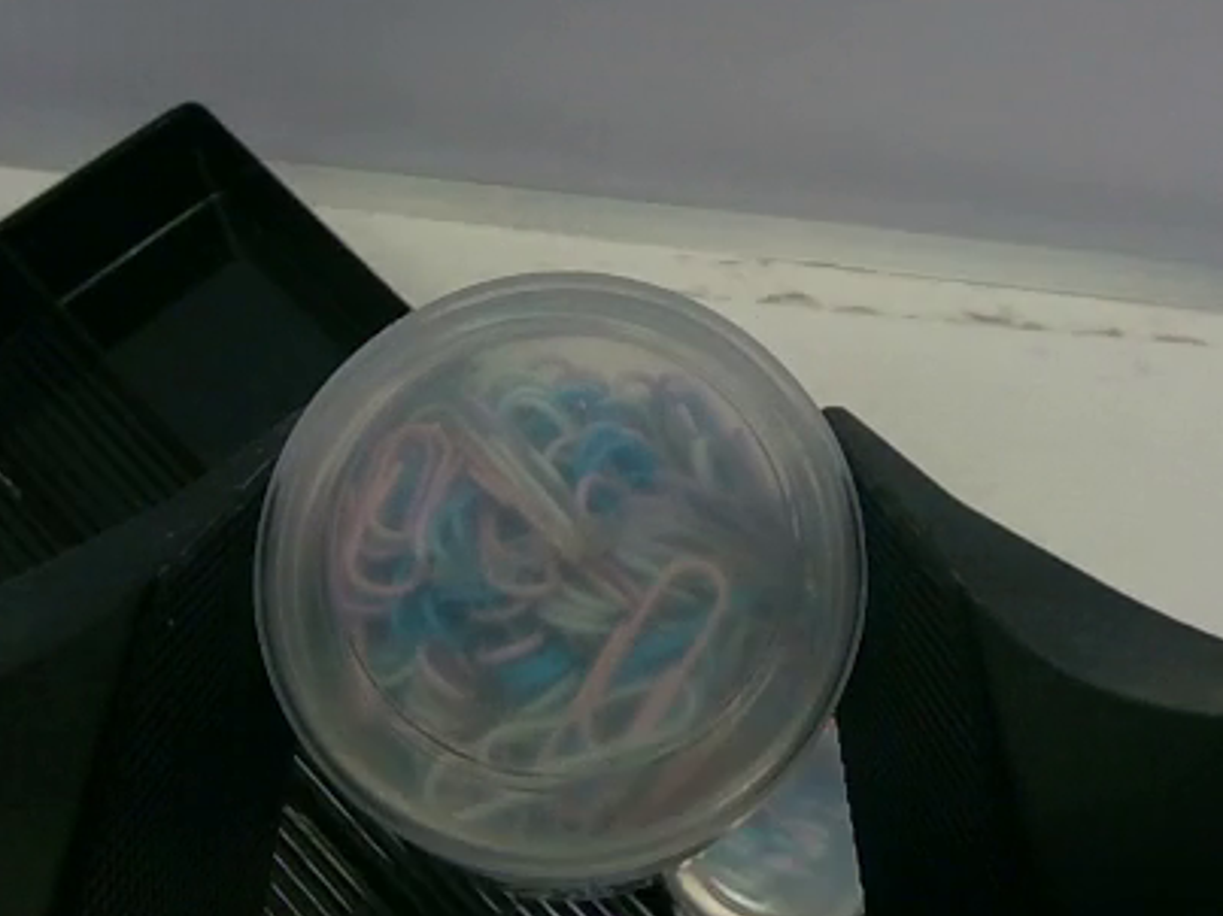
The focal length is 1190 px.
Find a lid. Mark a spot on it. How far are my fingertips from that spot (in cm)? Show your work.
Where the fingertips would meet: at (563, 499), depth ≈ 14.8 cm
Lid: at (565, 574), depth ≈ 11.0 cm
Ahead = object depth - fingertip depth = 11.0 - 14.8 = -3.8 cm
Right of the fingertips ≈ 0.2 cm
Down from the fingertips ≈ 0.1 cm
Total distance = sqrt(ahead^2 + right^2 + down^2) = sqrt((-3.8)^2 + 0.2^2 + 0.1^2) = 3.8 cm
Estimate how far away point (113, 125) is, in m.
0.440
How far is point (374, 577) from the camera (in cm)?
11.0
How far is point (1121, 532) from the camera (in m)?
0.393
